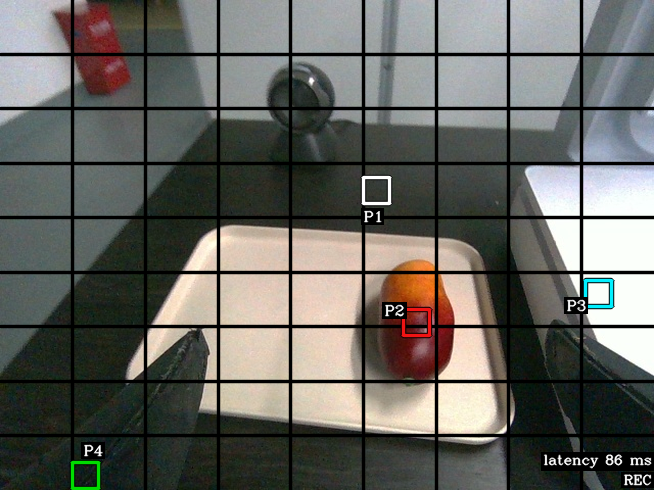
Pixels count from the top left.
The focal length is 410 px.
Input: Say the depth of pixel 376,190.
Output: 53.8 cm
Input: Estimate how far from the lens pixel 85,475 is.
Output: 6.0 cm
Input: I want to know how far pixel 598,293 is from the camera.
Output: 28.1 cm
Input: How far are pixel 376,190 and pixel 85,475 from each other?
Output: 50.0 cm
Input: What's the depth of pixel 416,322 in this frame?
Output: 30.6 cm
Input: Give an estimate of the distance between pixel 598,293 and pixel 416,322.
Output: 12.6 cm
